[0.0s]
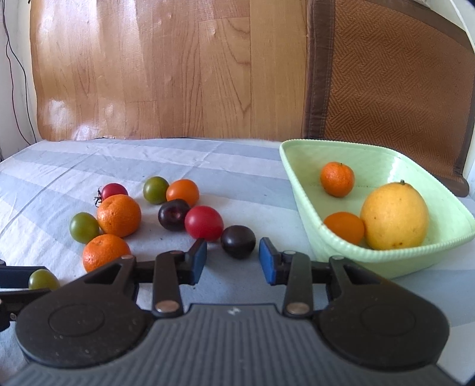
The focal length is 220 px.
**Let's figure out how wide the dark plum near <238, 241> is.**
1.0 in

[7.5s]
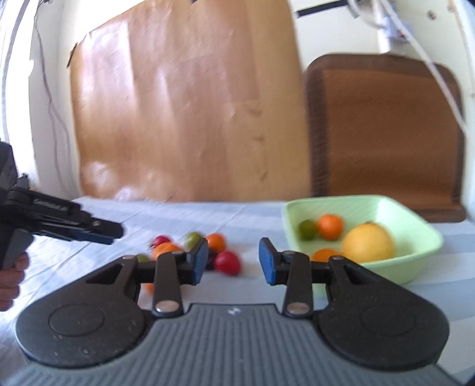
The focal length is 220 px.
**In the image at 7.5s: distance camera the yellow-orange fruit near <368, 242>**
7.2 in

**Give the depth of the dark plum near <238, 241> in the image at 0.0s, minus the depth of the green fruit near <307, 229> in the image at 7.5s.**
-5.3 in

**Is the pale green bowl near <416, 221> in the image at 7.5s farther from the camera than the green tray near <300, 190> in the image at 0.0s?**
yes

